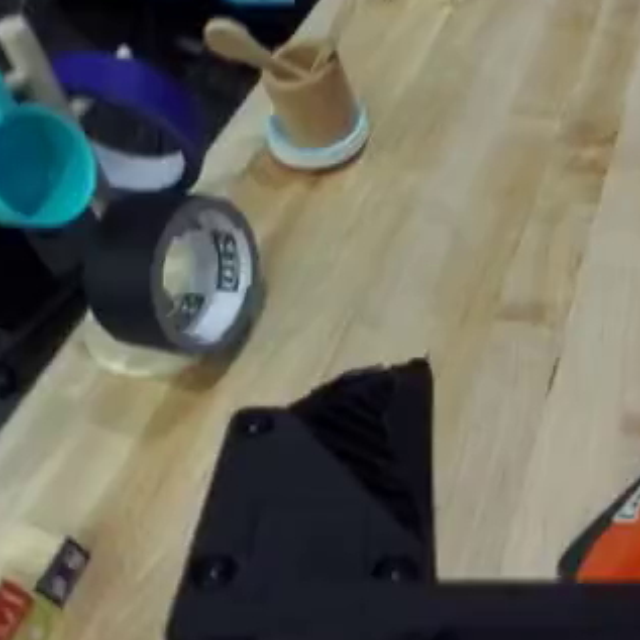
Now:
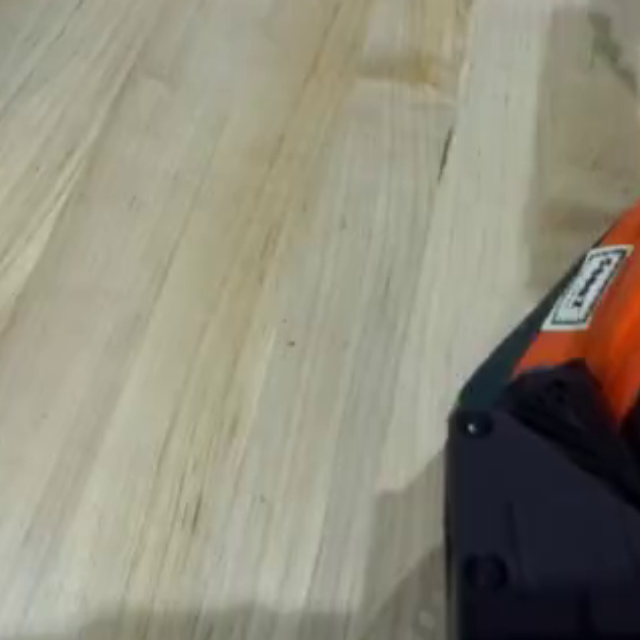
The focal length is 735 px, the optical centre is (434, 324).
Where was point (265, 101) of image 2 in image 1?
[432, 340]
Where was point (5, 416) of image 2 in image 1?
hidden
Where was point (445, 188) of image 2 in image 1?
[550, 402]
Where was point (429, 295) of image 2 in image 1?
[532, 480]
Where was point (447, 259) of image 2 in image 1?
[547, 454]
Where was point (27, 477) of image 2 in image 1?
hidden
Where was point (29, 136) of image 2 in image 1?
[288, 365]
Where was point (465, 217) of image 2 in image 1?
[563, 423]
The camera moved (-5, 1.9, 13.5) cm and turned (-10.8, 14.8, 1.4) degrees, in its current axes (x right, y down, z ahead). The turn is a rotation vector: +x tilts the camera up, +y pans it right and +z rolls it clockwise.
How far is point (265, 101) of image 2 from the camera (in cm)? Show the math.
Match in image 1: (432, 340)
Lens distortion: small
Corrected for the turn = (432, 340) rotated by (10.8, -14.8, -1.4) degrees = (234, 200)
Disparity in y = 200 − 101 = 99 px
Pixels from centre = 200 − 324 = -124 px
Depth = (focal length × move down − pixels from centre × move ahead) ÷ disparity = (735 × 1.9 − (-124) × 13.5) ÷ 99 = (1396.5 − (-1674)) ÷ 99 = 3070.5 ÷ 99 = 31.0 cm
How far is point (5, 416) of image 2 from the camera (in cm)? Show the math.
Match in image 1: hidden, so can't triangulate
Depth ≈ 24.1 cm
